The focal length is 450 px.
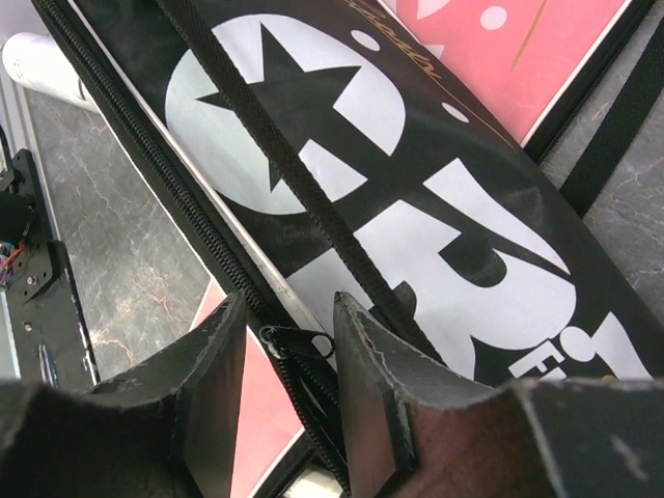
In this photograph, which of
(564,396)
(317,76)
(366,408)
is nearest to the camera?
(564,396)

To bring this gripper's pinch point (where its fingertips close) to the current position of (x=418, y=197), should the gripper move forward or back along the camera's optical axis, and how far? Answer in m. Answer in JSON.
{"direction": "forward", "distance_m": 0.036}

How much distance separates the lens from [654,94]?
0.261 m

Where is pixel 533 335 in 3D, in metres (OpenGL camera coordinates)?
(0.073, -0.032, -0.169)

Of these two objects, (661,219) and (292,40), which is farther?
(661,219)

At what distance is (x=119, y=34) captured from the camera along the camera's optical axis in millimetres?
171

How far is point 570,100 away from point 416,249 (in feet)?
0.555

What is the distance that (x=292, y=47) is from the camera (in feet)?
0.636

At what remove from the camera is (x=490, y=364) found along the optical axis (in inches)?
6.28

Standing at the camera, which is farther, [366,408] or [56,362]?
[56,362]

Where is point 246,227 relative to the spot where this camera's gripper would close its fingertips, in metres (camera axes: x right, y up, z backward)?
(-0.016, 0.025, -0.007)

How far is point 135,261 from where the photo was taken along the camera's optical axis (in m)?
0.431

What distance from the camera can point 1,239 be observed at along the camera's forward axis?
0.484m

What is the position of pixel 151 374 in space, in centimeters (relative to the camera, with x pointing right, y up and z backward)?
(-3.3, -2.3, -7.9)

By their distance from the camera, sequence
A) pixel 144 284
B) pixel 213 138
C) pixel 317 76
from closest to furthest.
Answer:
pixel 213 138 < pixel 317 76 < pixel 144 284

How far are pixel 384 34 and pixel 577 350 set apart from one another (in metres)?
0.183

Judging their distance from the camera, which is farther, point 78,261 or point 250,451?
point 78,261

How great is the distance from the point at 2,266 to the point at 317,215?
1.783ft

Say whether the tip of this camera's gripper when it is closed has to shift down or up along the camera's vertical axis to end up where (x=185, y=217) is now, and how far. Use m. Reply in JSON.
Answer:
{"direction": "up", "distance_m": 0.029}

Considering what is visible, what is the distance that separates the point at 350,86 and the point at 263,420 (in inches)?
8.62

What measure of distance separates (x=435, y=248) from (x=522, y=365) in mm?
51

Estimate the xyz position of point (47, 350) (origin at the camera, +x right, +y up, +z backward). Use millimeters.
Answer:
(-315, -112, -468)

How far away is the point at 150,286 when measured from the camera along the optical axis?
0.416 m

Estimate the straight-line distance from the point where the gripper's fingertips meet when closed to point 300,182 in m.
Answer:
0.041

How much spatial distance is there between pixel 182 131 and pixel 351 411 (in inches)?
4.60

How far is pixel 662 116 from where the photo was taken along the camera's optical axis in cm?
25.9

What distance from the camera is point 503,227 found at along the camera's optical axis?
0.624ft
